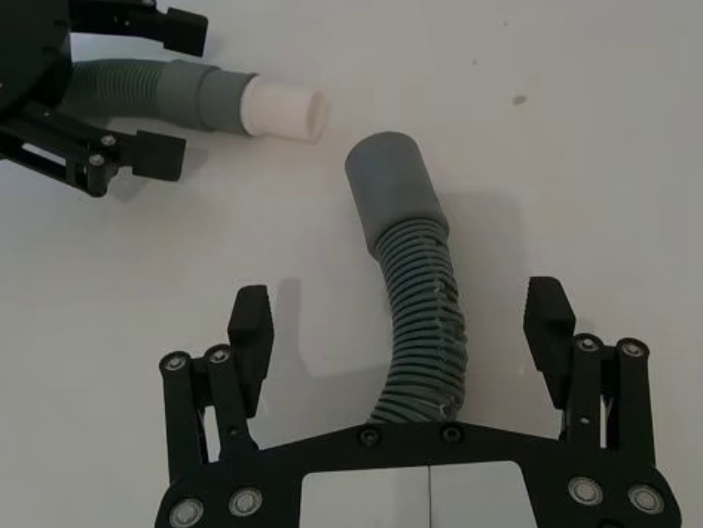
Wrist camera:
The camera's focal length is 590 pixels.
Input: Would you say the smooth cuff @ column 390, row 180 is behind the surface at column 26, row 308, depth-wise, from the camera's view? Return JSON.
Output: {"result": false}
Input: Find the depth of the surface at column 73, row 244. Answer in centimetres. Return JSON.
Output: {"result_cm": 22.8}
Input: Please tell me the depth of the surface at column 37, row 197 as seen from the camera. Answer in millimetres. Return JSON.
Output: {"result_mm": 242}
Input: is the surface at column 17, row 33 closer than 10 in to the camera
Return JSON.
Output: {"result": true}
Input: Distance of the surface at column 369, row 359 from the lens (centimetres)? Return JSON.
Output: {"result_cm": 18.5}
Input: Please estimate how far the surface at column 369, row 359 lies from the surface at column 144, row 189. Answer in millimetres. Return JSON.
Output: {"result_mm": 116}
